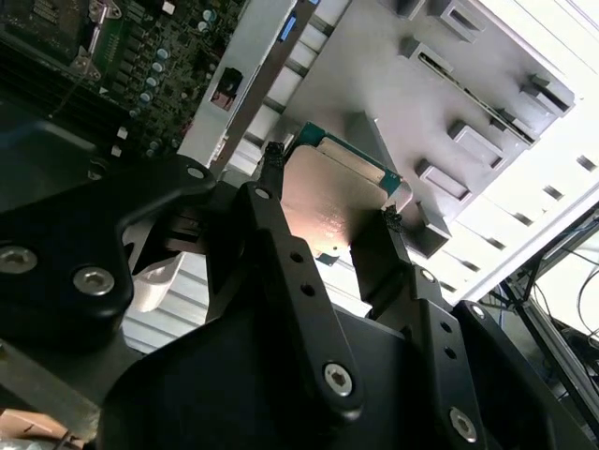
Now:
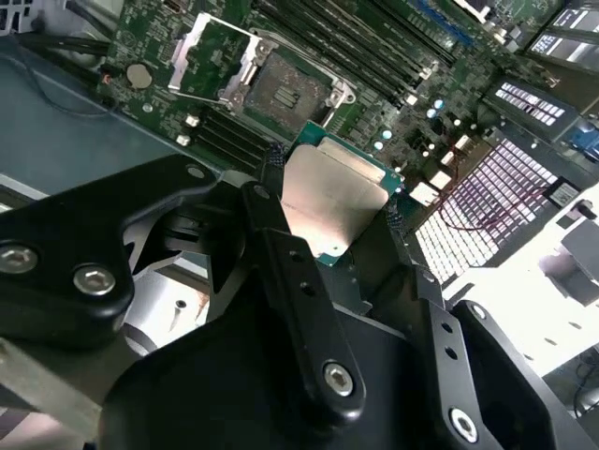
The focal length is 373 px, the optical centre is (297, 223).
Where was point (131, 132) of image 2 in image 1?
out of view
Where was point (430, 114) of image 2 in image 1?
[201, 28]
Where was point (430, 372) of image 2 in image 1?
on the gripper
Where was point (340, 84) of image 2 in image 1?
out of view
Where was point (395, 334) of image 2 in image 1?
on the gripper
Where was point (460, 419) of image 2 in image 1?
on the gripper
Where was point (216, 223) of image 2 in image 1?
on the gripper
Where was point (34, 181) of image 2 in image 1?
out of view
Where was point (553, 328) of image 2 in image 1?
hidden
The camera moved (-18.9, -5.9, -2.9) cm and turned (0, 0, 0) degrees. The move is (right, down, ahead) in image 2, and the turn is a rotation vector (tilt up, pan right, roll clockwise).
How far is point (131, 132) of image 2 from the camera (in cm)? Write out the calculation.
In image 1: out of view, so can't triangulate
Depth by eye ≈ 32.5 cm
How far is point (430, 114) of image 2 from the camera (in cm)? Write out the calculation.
In image 1: (201, 28)
Lens distortion: small
Corrected for the turn = (201, 28) rotated by (0, 0, 0) degrees = (201, 28)
Disparity in x = 201 - 430 = -229 px
Pixels from centre = 201 - 297 = -96 px
Depth = (focal length × move right - pixels from centre × move ahead) / disparity = (373 × (-18.9) - (-96) × (-2.9)) / (-229) = (-7049.7 - 278.4) / (-229) = -7328.1 / (-229) = 32.0 cm
